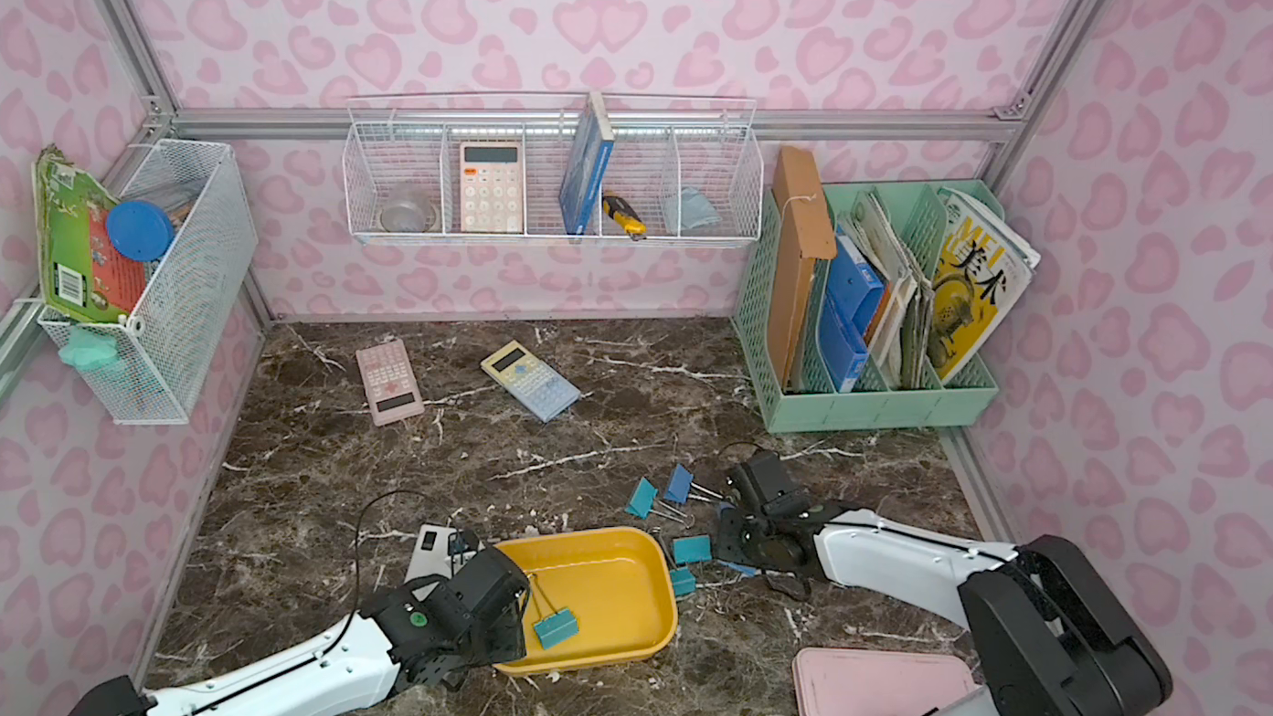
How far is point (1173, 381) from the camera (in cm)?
77.4
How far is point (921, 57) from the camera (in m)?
0.921
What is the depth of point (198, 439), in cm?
108.0
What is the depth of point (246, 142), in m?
1.015
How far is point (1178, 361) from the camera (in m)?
0.764
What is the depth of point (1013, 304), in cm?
96.0
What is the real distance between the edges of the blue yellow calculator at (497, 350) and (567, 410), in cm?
16.8
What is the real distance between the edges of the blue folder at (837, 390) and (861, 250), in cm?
20.6
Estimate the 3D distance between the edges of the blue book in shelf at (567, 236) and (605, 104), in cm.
18.9
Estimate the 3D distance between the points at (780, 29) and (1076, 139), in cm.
41.5
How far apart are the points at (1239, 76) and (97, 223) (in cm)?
121.1
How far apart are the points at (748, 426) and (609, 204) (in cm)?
41.1
